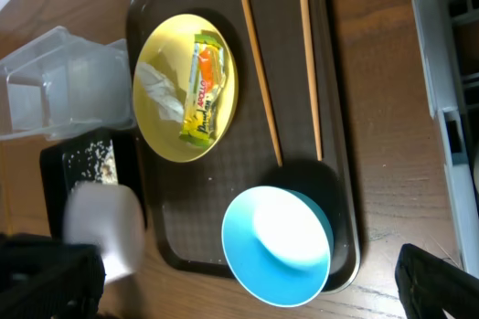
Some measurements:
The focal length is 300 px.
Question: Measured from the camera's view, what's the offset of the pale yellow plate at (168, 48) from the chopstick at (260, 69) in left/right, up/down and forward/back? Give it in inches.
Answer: left 4.7; up 2.0; forward 2.9

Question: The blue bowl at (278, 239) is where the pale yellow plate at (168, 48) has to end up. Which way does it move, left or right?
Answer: right

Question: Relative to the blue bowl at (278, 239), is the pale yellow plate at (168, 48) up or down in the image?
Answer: up

